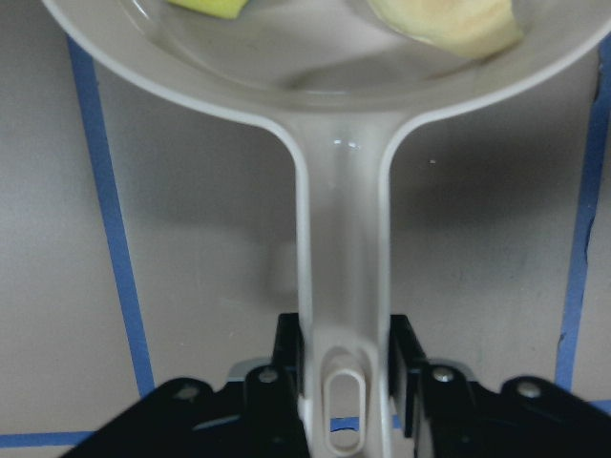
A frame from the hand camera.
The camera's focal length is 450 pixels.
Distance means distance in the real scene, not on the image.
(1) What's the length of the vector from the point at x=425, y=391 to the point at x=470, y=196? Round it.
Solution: About 0.14 meters.
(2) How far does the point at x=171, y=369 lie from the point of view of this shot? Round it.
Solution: About 0.25 meters.
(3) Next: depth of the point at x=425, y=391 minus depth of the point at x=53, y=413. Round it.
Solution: About -0.15 meters.
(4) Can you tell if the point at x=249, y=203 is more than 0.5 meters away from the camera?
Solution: No.
